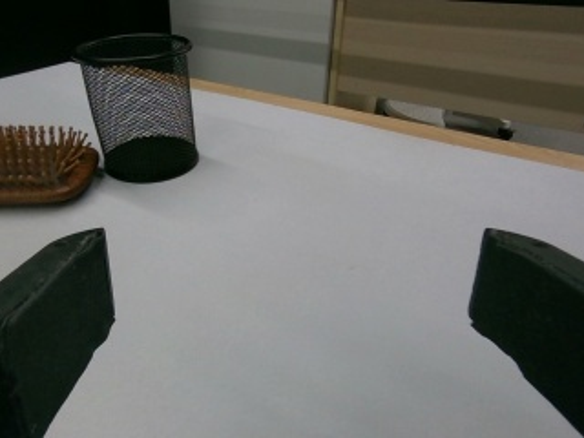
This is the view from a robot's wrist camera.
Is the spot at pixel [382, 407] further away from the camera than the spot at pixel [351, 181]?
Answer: no
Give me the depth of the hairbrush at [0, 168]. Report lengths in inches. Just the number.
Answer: 10.6
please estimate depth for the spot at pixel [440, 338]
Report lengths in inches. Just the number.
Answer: 7.9
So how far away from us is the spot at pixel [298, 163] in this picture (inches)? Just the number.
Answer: 13.8
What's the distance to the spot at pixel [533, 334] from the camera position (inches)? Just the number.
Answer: 3.2
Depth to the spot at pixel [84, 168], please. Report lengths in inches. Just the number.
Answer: 11.7
